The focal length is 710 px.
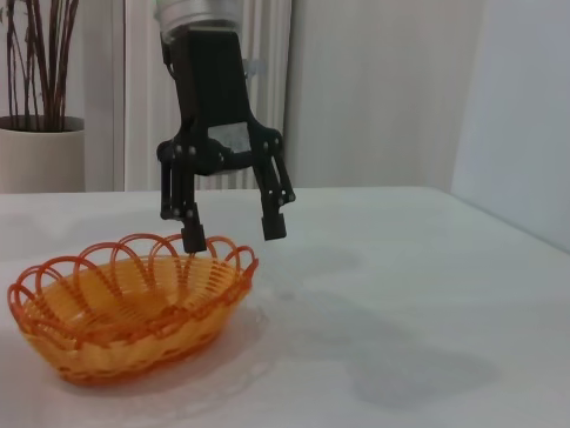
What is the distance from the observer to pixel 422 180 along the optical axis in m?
1.177

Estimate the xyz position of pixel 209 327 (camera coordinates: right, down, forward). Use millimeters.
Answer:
(-46, 69, 430)

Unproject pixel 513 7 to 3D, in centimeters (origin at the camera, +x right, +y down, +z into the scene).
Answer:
(24.3, -22.0, 77.7)

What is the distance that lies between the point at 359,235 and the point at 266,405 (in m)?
0.332

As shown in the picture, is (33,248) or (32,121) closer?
(33,248)

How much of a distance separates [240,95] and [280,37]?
4.491 ft

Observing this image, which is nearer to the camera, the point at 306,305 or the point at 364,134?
the point at 306,305

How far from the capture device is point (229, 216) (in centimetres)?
73.8

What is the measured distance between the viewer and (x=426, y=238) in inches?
28.05

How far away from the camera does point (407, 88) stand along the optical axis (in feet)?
4.009

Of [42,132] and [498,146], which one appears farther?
[42,132]

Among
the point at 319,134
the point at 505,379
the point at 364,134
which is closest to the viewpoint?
the point at 505,379

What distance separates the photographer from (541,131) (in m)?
0.734

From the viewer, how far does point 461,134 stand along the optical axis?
2.857 ft

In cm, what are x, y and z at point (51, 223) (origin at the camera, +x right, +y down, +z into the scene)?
(-22.2, 1.0, 67.5)

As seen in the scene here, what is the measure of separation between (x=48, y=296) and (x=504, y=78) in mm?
555

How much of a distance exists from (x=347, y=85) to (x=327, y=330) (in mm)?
1037

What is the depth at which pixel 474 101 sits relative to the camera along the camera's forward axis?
846 millimetres

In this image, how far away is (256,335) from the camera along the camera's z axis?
47.8 centimetres

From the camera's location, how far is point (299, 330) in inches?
19.22

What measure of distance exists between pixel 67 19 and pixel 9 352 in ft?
6.597

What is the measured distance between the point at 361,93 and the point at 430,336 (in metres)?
0.964

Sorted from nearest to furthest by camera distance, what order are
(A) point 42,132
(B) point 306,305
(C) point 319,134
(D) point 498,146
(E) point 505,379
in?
(E) point 505,379
(B) point 306,305
(D) point 498,146
(C) point 319,134
(A) point 42,132
